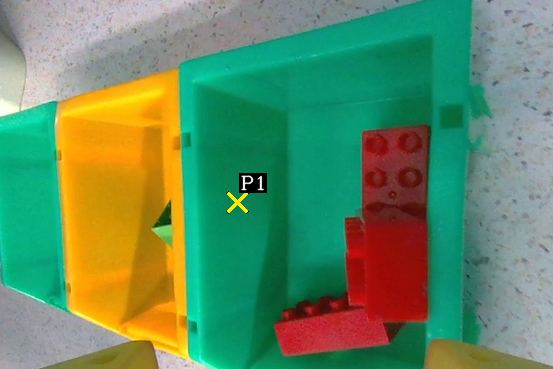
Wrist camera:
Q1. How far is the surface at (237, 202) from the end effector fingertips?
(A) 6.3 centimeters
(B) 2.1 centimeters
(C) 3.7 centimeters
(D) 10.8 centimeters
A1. (D)

